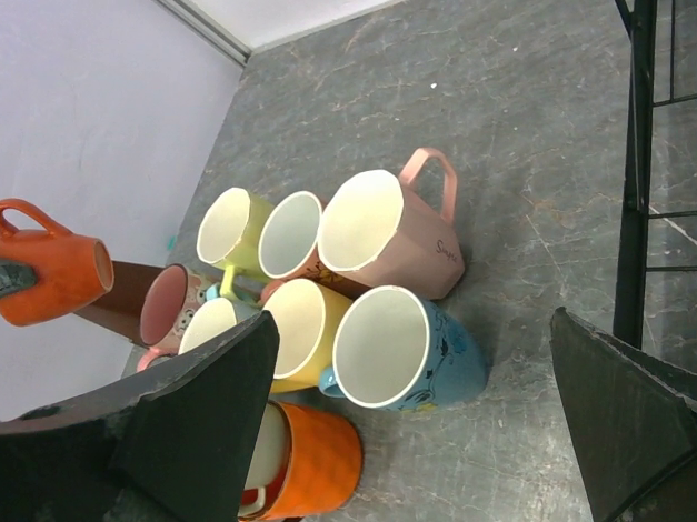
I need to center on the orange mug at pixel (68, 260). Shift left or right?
That's left.

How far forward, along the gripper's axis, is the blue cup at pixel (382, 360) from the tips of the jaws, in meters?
Approx. 0.085 m.

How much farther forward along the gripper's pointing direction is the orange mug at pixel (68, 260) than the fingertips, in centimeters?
I'd say 11.7 cm.

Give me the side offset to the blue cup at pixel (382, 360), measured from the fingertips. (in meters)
That's 0.023 m left.

